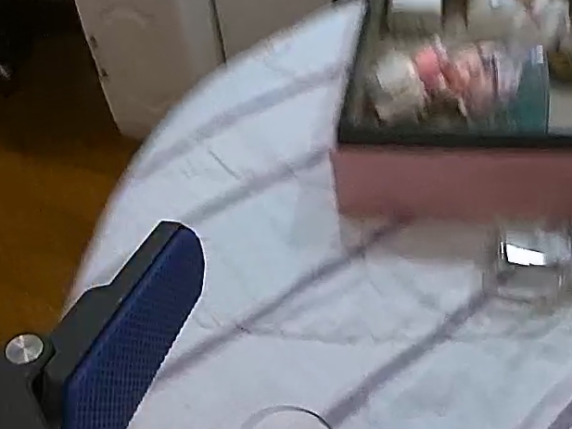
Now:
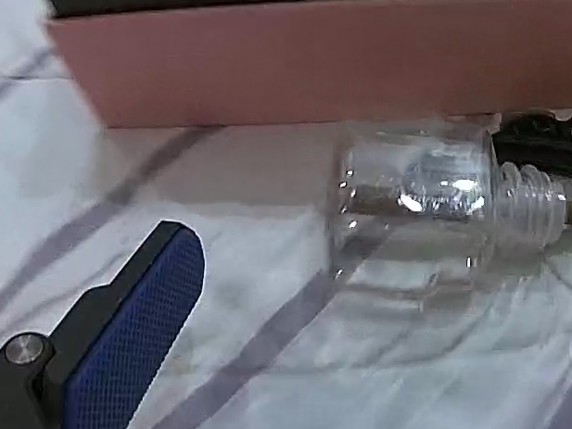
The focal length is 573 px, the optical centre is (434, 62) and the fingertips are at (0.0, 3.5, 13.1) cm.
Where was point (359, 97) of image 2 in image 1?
[500, 206]
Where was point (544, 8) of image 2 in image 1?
out of view
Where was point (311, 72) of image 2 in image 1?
[478, 191]
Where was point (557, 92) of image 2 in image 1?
out of view
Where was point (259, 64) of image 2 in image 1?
[450, 184]
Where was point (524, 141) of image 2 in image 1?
out of view
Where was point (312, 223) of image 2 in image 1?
[473, 269]
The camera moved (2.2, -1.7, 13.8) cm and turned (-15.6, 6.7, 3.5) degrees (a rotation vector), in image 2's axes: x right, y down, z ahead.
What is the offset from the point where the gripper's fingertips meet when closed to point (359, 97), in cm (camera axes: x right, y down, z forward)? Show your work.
Match in image 1: (500, 206)
Lens distortion: small
Without the rotation = (500, 206) rotated by (15.6, -6.7, -3.5) degrees = (435, 44)
Shift in x = 435 - 359 = 76 px
Pixels from centre = 435 - 434 = 1 px
Depth = (focal length · move right - pixels from centre · move ahead) / shift = (573 · 2.2 - 1 · 13.8) / 76 = (1260.6 - 13.8) / 76 = 1246.8 / 76 = 16.4 cm
Right of the camera = (x - centre x) · depth / focal length = (359 - 434) · 16.4 / 573 = -2.1 cm
Down from the camera = (y - centre y) · depth / focal length = (97 - 62) · 16.4 / 573 = 1.0 cm
From the fingertips = (right, down, depth) - fingertips = (-2.1, 1.0, 16.4) - (0.0, 3.5, 13.1) = (-2.1, -2.5, 3.3) cm
Would closing now pinch that exact spot? no
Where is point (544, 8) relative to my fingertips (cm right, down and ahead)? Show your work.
Match in image 1: out of view, so can't triangulate
Estimated depth ≈ 14.2 cm
Right of the camera = (x - centre x) · depth / focal length = (544 - 434) · 14.2 / 573 = 2.7 cm
Down from the camera = (y - centre y) · depth / focal length = (8 - 62) · 14.2 / 573 = -1.3 cm
From the fingertips = (right, down, depth) - fingertips = (2.7, -1.3, 14.2) - (0.0, 3.5, 13.1) = (2.7, -4.8, 1.1) cm
Would closing now pinch that exact spot? no
